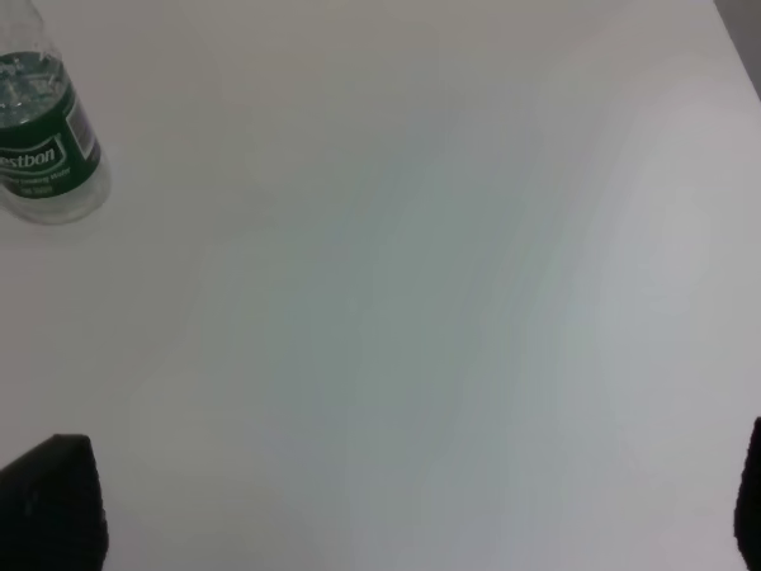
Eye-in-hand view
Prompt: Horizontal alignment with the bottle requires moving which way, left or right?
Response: Left

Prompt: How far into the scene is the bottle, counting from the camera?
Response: Approximately 36.1 cm

